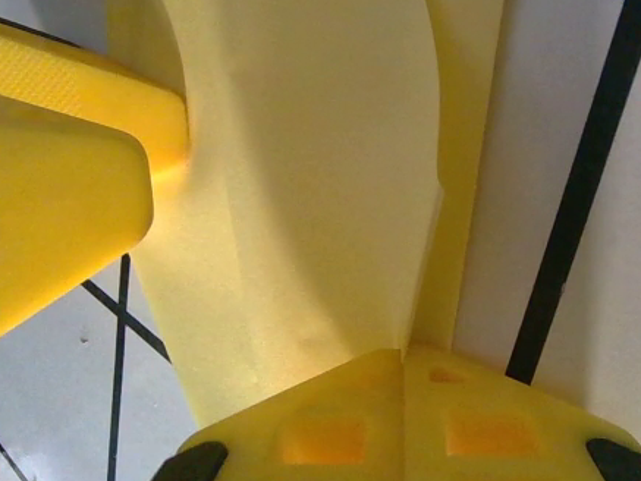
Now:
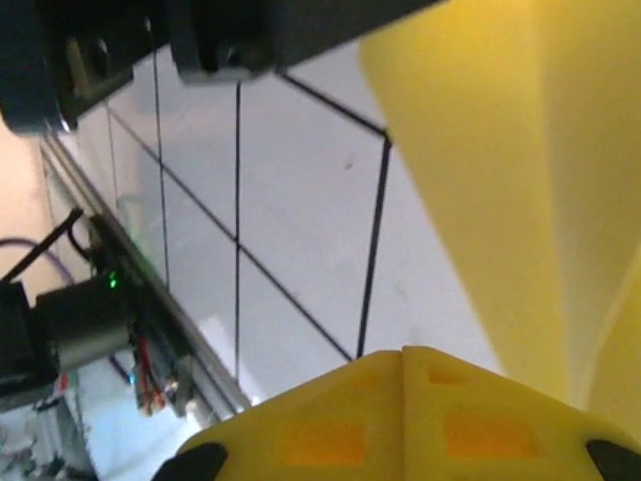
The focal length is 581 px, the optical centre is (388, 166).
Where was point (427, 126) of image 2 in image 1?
[161, 310]
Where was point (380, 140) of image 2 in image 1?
[114, 315]
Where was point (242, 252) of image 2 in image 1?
out of view
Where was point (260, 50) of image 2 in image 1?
moved
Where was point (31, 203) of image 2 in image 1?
out of view
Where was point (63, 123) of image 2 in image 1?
moved
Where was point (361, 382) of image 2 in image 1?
on the gripper
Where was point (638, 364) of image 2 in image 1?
out of view
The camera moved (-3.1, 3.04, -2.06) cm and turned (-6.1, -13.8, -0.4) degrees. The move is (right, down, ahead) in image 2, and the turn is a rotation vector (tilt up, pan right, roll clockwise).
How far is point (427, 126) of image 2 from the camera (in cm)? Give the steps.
In image 1: (161, 310)
Lens distortion: small
Corrected for the turn = (161, 310) rotated by (6.1, 13.8, 0.4) degrees = (313, 238)
Shift in x = 313 - 427 = -114 px
Pixels from centre = 313 - 388 = -75 px
Depth = (focal length * move right - pixels from centre * move ahead) / shift = (581 * (-3.1) - (-75) * (-2.06)) / (-114) = (-1801.1 - 154.5) / (-114) = -1955.6 / (-114) = 17.2 cm
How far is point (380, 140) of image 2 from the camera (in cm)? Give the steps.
In image 1: (114, 315)
Lens distortion: small
Corrected for the turn = (114, 315) rotated by (6.1, 13.8, 0.4) degrees = (273, 240)
Shift in x = 273 - 380 = -107 px
Pixels from centre = 273 - 388 = -115 px
Depth = (focal length * move right - pixels from centre * move ahead) / shift = (581 * (-3.1) - (-115) * (-2.06)) / (-107) = (-1801.1 - 236.9) / (-107) = -2038 / (-107) = 19.0 cm
